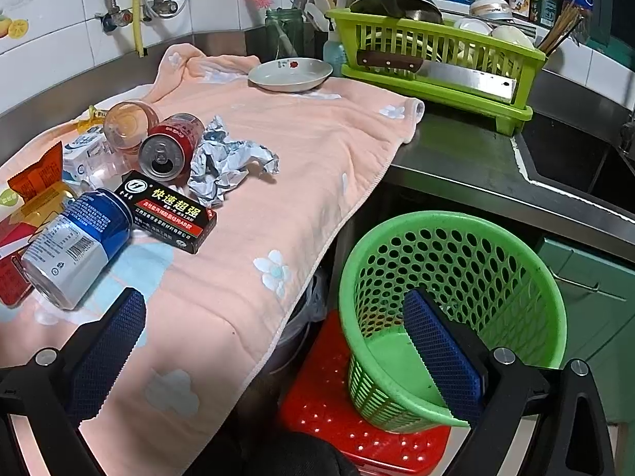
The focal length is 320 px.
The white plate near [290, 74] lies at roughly 69 cm from the camera.
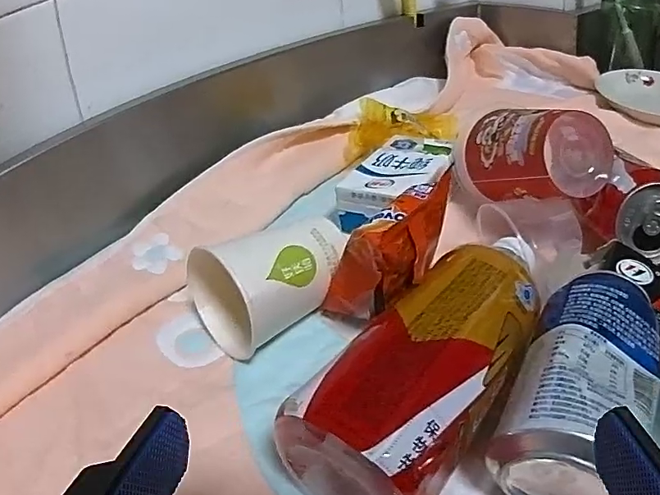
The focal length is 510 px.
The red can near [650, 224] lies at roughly 29 cm from the camera.
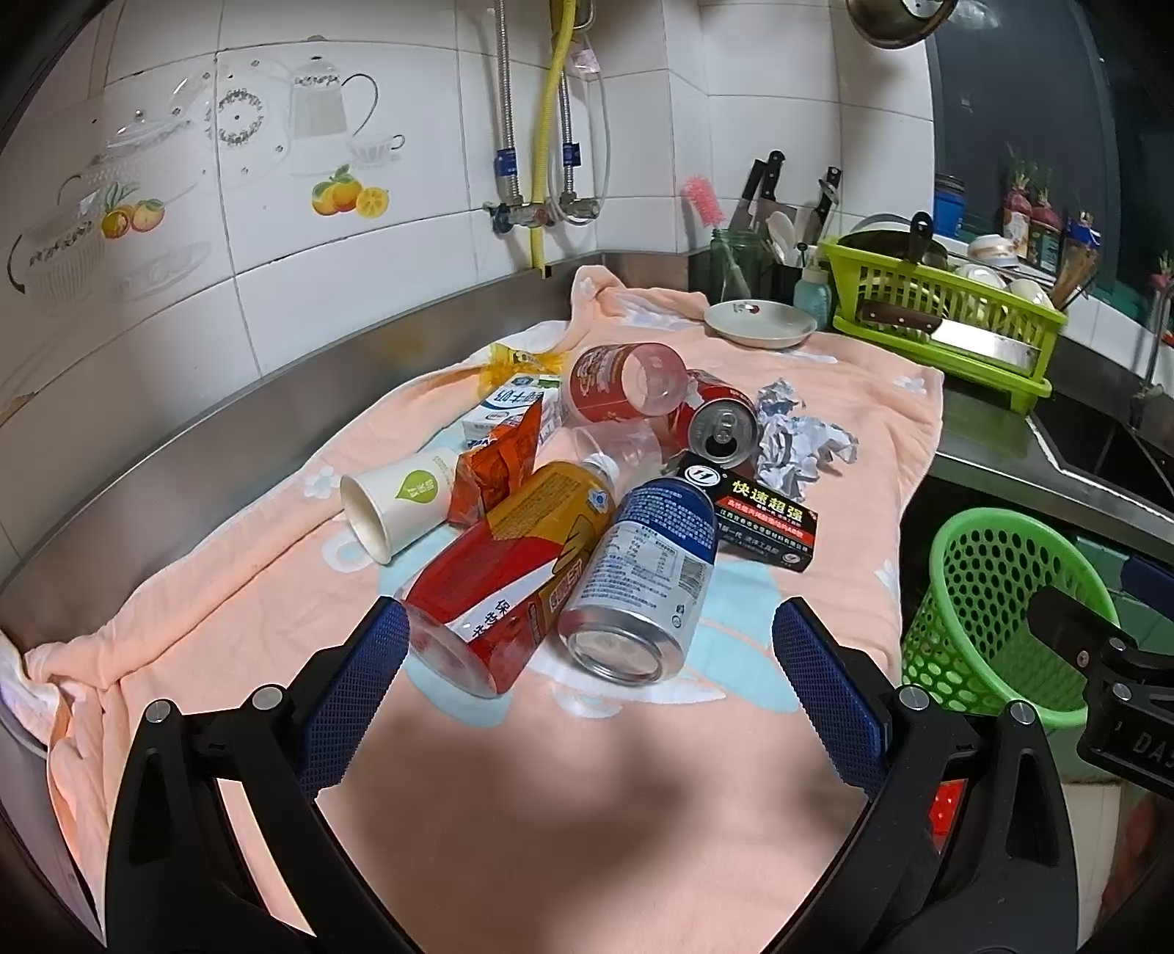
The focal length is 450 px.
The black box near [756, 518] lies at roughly 28 cm from the camera.
